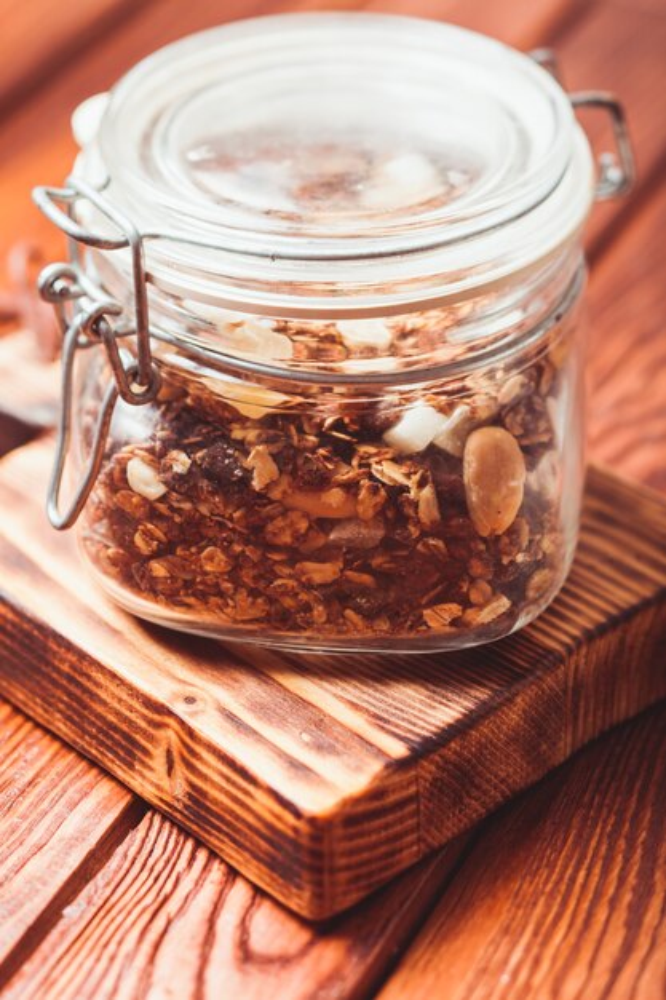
the metal clasp seen at [95, 331] vs the jar body seen at [345, 496] bigger: the jar body
the glass jar lid seen at [339, 166] estimated length: 10.1 cm
